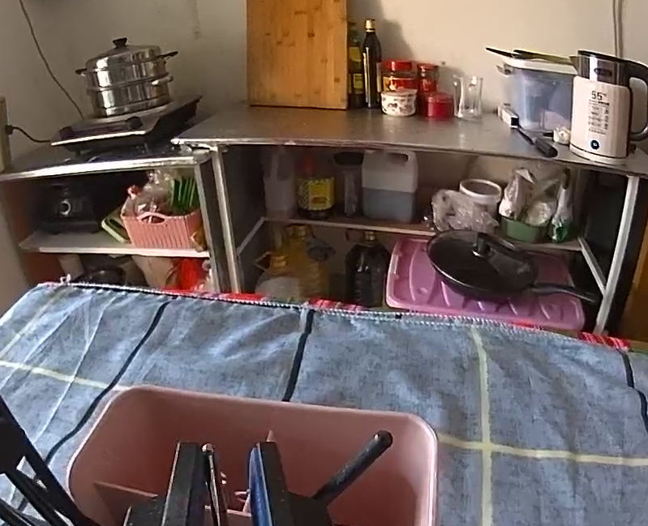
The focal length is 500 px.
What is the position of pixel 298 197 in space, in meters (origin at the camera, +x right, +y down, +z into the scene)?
(-0.076, -0.203, 1.540)

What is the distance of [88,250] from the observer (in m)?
1.373

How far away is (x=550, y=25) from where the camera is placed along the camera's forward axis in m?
1.271

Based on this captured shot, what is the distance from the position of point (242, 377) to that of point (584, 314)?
1.090 meters

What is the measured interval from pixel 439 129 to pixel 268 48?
587 mm

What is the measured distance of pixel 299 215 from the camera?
155.5 cm

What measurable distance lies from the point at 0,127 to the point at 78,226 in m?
0.413

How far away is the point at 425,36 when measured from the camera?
137.6 centimetres

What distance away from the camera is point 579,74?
3.216 ft

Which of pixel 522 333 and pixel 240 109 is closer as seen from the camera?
pixel 522 333

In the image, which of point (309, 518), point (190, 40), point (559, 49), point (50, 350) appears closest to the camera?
point (309, 518)

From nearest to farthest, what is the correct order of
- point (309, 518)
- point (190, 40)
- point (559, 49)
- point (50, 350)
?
point (309, 518) < point (50, 350) < point (559, 49) < point (190, 40)

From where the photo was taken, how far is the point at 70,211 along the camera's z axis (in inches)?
56.33

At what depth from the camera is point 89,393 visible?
41.4 centimetres

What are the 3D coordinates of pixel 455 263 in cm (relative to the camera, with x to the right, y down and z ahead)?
(34.0, -0.5, 126.0)

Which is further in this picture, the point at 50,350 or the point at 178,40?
the point at 178,40

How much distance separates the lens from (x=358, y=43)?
1.391 metres

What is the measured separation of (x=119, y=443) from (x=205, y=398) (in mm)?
47

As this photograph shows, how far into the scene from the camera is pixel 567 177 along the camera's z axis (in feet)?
4.364

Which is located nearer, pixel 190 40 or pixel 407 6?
pixel 407 6

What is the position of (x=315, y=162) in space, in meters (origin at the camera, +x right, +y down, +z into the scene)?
(-0.020, -0.304, 1.496)

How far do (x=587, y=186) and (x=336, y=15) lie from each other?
885 millimetres

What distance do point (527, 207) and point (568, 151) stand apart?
35.4cm
